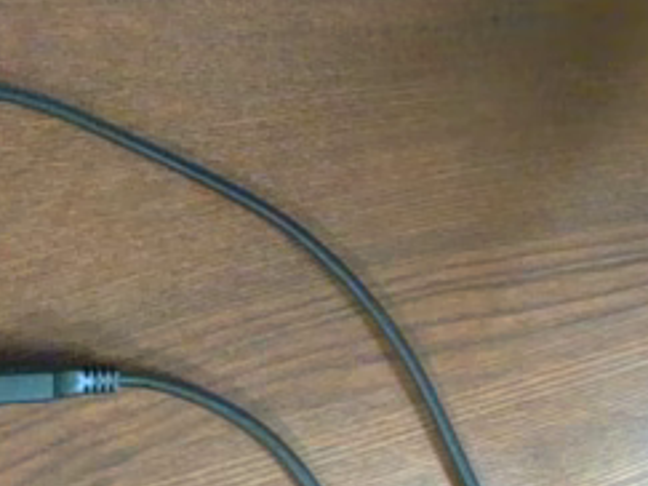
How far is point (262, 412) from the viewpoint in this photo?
30.8 cm

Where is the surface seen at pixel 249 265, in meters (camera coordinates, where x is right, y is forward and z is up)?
(-0.027, 0.316, -0.008)

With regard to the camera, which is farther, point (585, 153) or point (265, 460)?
point (585, 153)

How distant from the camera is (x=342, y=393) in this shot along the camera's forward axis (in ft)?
1.053

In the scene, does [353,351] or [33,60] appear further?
[353,351]

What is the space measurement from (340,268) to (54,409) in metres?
0.112

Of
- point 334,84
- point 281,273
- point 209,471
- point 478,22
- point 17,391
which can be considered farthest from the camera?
point 478,22

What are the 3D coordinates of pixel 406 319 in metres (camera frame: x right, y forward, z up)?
(0.032, 0.336, -0.029)

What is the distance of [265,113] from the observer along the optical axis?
0.330 m

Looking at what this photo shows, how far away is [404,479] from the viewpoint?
12.75 inches

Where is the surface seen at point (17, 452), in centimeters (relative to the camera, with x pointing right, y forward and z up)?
(-9.6, 27.6, -6.5)

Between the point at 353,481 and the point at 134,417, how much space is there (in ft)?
0.269

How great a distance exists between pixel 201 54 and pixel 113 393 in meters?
0.127

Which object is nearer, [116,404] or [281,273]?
[116,404]

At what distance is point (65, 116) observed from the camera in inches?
11.79

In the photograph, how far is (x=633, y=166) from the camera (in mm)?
395

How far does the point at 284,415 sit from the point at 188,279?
59 millimetres

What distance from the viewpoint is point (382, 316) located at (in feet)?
1.085

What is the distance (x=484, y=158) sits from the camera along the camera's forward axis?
1.194ft

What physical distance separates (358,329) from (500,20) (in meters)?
0.157

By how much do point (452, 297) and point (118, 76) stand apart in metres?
0.153

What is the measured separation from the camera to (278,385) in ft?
1.024

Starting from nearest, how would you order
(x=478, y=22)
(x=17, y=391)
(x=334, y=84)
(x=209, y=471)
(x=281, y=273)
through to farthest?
(x=17, y=391) < (x=209, y=471) < (x=281, y=273) < (x=334, y=84) < (x=478, y=22)
